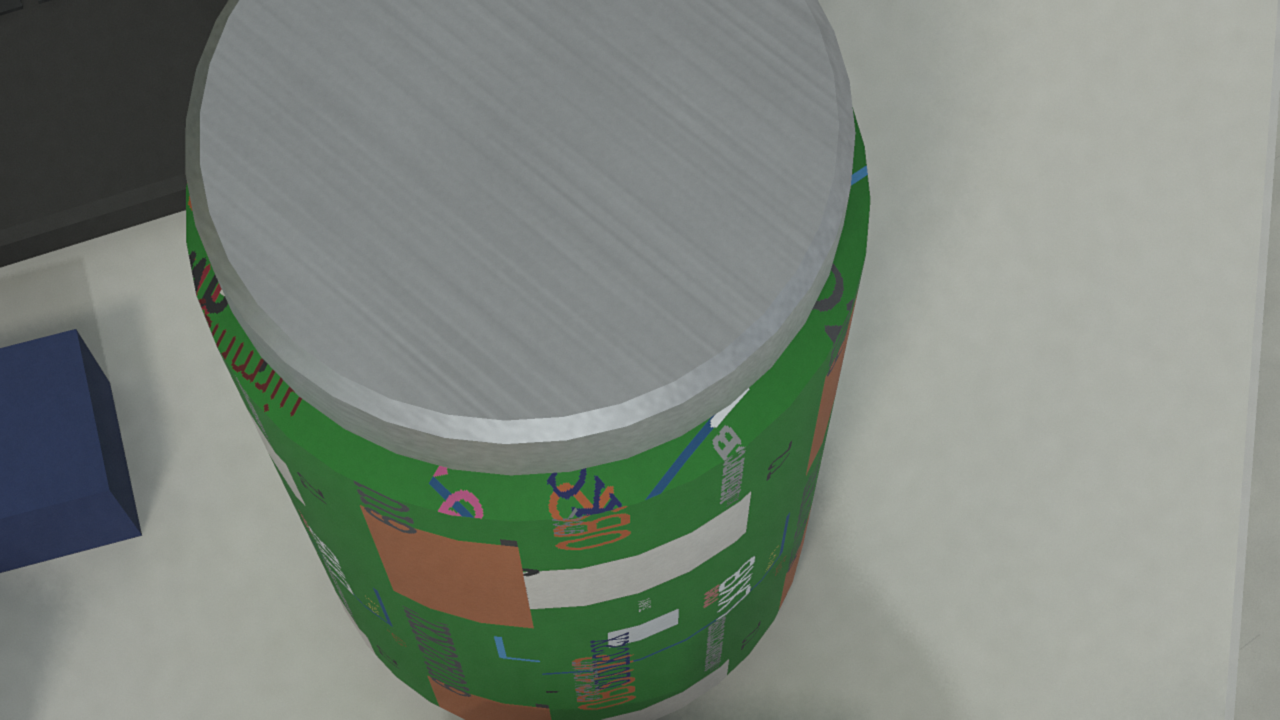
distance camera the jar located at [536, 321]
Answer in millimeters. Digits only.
255
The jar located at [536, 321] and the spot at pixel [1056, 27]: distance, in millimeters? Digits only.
211
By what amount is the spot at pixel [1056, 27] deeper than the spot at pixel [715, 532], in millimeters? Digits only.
140
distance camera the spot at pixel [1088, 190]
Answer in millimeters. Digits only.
424
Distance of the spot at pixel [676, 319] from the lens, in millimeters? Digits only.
255
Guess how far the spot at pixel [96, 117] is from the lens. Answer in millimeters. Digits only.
417
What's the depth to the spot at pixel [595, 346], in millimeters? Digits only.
253
